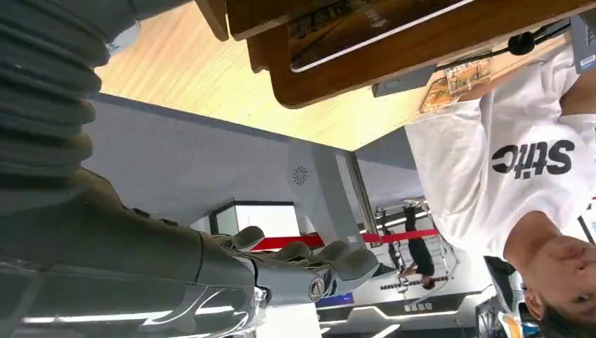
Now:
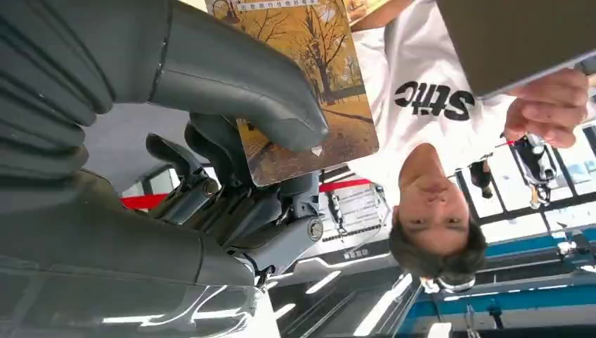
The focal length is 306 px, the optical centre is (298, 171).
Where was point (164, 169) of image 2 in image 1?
[230, 205]
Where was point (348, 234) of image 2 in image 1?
[409, 284]
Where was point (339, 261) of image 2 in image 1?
[398, 313]
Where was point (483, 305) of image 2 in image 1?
out of view
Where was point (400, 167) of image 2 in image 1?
[506, 236]
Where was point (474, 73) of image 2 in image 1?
out of view
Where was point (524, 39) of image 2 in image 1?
out of view
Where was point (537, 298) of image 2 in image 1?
out of view
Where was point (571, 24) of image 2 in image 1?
out of view
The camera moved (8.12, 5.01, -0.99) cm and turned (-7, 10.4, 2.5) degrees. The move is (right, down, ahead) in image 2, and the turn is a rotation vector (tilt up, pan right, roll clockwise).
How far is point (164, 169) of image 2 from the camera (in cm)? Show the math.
Match in image 1: (230, 205)
Lens distortion: small
With the camera's turn undone = (230, 205) rotated by (7, -10.4, -2.5) degrees = (170, 173)
Disparity in x = 170 - 164 = 6 px, too small to triangulate
Depth ≈ 333.5 cm
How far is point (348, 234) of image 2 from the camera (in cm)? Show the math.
Match in image 1: (409, 284)
Lens distortion: small
With the camera's turn undone = (409, 284) rotated by (7, -10.4, -2.5) degrees = (350, 236)
Disparity in x = 350 - 348 = 2 px, too small to triangulate
Depth ≈ 721.5 cm
